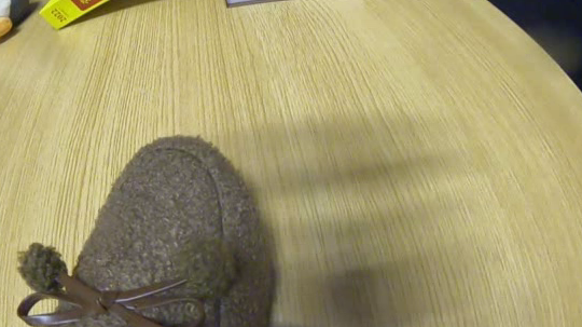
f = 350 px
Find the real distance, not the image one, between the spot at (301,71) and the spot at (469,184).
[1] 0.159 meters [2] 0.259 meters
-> [1] 0.159 meters
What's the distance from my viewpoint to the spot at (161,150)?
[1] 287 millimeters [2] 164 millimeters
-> [2] 164 millimeters
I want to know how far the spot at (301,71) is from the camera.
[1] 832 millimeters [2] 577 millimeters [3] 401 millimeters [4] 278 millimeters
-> [4] 278 millimeters
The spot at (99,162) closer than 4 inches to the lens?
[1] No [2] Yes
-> [1] No
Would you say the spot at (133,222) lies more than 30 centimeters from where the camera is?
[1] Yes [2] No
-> [2] No
